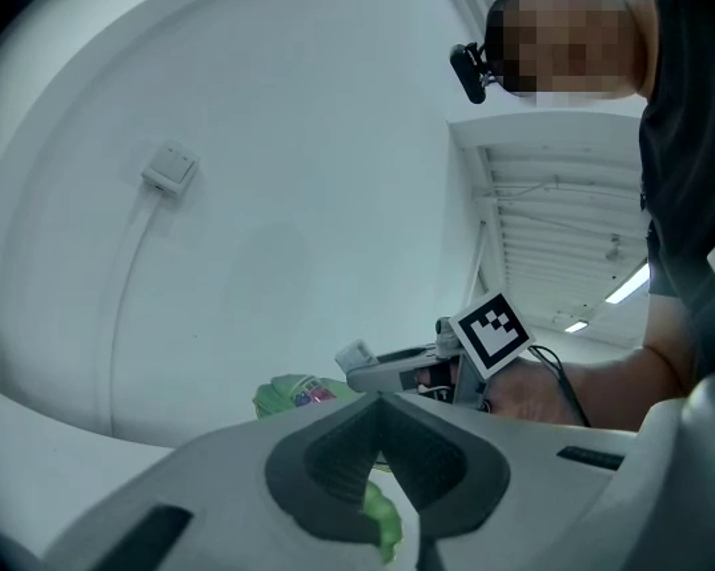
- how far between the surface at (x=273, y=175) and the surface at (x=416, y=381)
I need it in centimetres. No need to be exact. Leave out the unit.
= 52
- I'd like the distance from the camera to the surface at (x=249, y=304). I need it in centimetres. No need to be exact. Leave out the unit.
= 45
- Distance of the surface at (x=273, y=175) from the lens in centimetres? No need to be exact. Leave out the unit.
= 44
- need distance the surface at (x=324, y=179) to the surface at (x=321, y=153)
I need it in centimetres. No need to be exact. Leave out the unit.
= 7
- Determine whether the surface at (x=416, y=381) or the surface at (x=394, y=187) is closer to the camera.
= surface at (x=416, y=381)
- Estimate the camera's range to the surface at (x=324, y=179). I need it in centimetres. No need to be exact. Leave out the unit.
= 54
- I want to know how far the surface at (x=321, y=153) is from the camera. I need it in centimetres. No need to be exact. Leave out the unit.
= 51
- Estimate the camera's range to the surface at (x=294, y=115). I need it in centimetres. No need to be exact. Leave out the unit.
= 43
